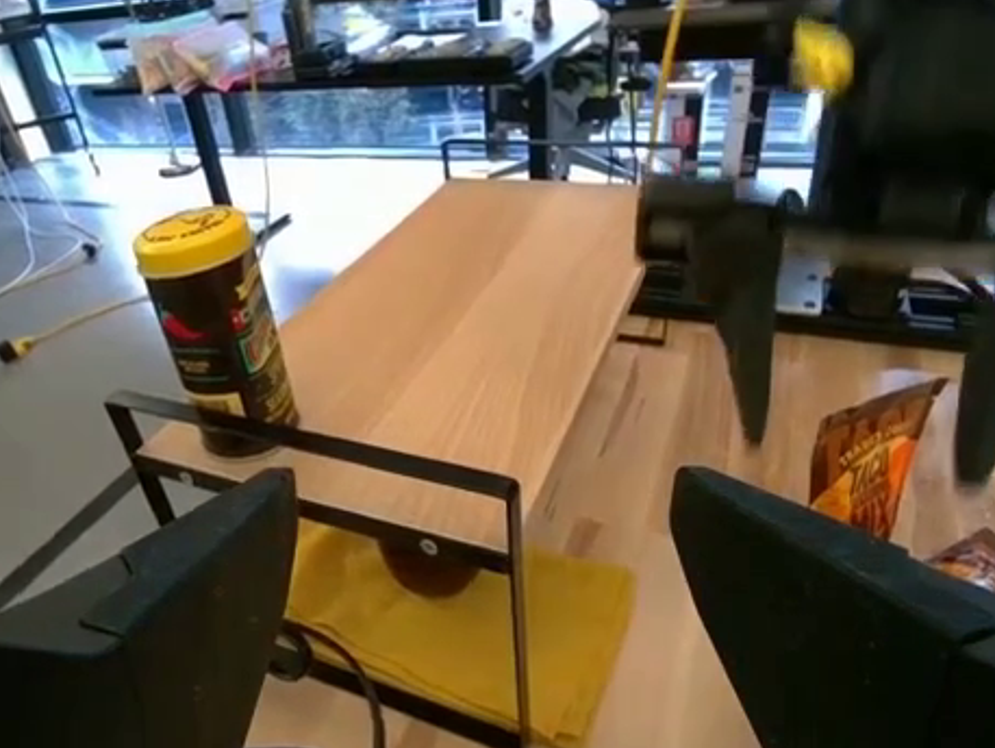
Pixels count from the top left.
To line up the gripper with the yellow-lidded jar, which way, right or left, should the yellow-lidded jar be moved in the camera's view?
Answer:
Right
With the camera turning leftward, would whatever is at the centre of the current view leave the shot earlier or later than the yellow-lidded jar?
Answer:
Earlier
